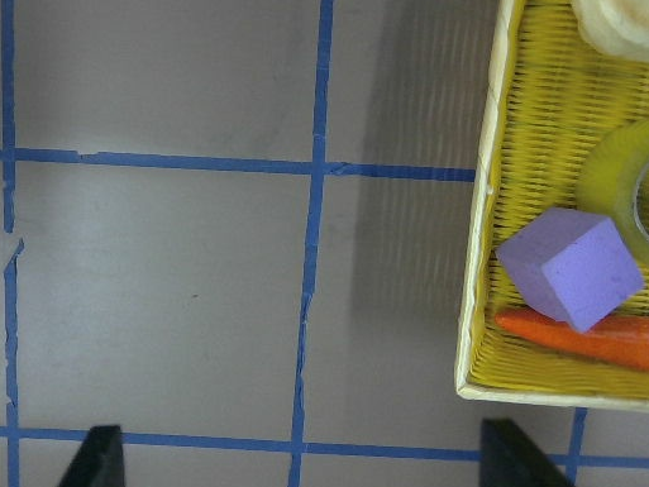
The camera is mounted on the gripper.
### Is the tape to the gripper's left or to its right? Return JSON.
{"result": "right"}

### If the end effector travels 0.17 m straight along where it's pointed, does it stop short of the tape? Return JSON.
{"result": true}

